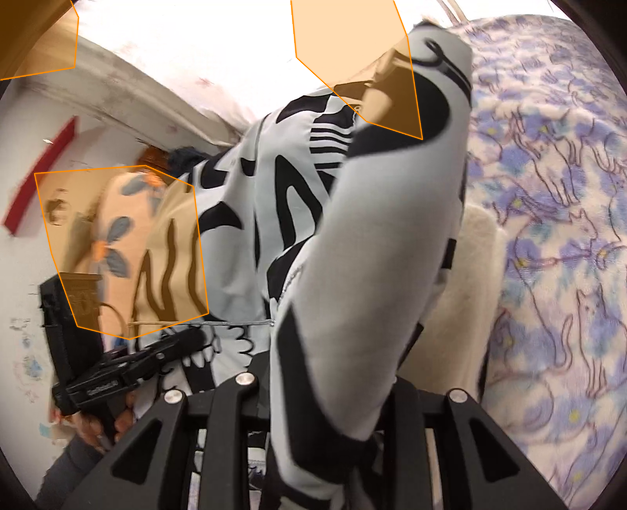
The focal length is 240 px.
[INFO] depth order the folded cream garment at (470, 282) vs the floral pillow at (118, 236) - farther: The floral pillow.
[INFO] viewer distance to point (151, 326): 18.9 cm.
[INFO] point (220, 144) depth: 93.2 cm.
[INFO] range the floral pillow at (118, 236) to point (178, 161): 45.5 cm.
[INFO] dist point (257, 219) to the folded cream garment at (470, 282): 14.4 cm.
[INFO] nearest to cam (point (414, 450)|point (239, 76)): Point (414, 450).
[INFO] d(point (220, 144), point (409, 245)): 114.8 cm.
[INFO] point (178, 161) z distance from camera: 77.5 cm.
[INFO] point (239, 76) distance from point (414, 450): 117.2 cm.
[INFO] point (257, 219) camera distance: 15.3 cm.
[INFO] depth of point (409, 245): 4.2 cm.
